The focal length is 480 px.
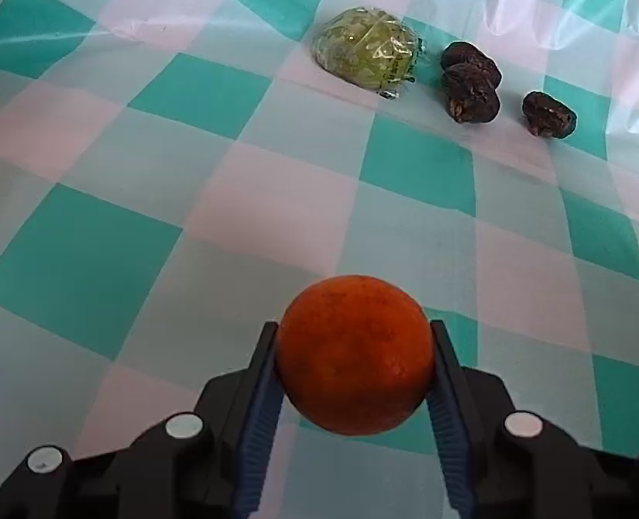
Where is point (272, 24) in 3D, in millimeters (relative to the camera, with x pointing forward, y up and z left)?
(271, 145, 32)

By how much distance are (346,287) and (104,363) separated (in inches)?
3.14

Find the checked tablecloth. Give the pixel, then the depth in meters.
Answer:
(220,190), 0.185 meters

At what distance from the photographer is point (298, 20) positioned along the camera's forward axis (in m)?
0.282

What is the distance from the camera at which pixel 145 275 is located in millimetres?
153

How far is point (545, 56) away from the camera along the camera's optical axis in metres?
0.303

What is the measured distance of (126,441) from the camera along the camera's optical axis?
11.8 cm

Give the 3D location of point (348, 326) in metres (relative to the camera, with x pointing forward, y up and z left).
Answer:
(0.096, -0.014, -0.006)

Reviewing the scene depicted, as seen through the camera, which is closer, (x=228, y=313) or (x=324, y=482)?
(x=324, y=482)

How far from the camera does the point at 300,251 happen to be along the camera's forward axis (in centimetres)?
17.6

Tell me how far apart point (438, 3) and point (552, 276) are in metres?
0.211

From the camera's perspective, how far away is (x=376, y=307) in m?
0.098

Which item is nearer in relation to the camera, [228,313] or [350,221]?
[228,313]

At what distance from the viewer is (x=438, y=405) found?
0.092 metres

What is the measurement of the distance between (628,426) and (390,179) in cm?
15.2

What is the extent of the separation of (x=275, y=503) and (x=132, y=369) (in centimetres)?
5.6

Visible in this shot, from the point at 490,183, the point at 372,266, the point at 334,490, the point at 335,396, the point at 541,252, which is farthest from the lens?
the point at 490,183

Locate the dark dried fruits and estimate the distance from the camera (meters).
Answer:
[472,81], 0.252 meters

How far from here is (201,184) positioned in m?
0.185
